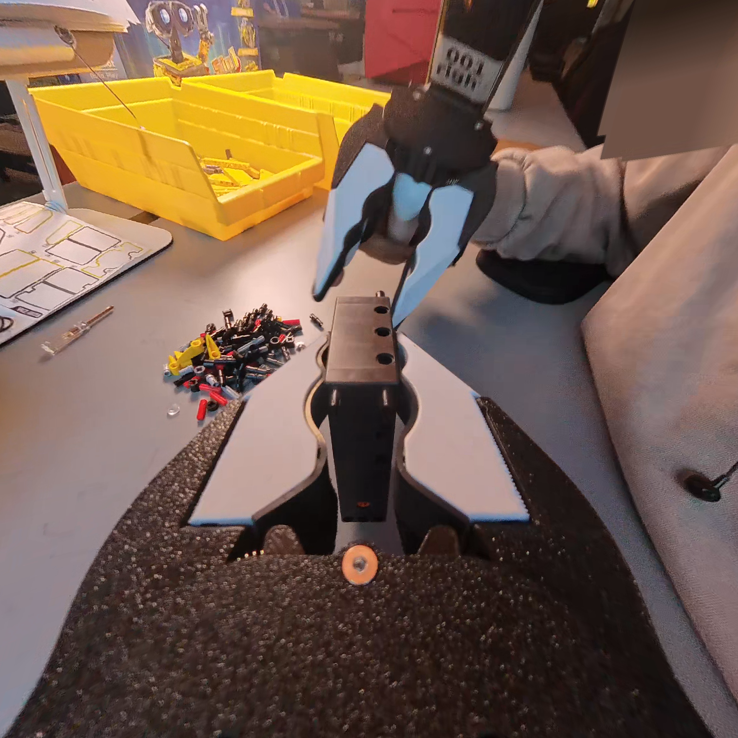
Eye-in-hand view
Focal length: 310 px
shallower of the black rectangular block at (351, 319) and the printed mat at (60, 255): black rectangular block
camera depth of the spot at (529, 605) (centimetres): 4.7
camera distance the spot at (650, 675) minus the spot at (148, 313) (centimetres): -24.0
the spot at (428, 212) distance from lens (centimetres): 18.5
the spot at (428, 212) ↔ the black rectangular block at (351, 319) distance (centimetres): 10.4
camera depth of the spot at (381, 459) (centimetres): 11.9
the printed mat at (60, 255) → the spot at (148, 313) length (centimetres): 12.5
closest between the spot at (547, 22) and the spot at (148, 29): spot at (148, 29)
